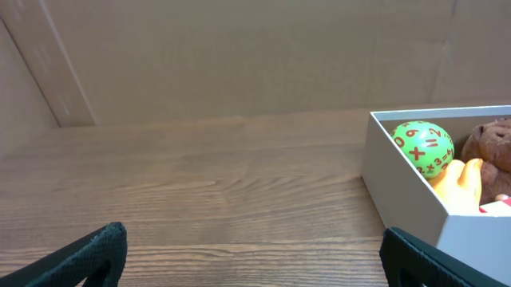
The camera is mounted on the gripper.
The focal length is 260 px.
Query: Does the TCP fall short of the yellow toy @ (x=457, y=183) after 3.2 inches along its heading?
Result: yes
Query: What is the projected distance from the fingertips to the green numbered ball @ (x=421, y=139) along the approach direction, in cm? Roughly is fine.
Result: 17
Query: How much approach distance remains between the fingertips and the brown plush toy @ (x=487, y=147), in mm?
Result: 177
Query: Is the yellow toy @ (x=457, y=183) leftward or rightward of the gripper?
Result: right
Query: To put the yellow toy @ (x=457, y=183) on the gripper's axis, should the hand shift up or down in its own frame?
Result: down
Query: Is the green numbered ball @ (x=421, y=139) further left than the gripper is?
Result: no
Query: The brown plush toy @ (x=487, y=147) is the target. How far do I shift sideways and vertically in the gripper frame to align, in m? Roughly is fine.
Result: right 0.25, then down 0.05
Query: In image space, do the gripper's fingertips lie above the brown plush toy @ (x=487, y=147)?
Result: no
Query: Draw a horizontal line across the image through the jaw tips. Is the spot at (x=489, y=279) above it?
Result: no
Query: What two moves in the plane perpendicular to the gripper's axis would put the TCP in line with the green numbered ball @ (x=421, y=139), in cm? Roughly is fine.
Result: right 17, then down 4
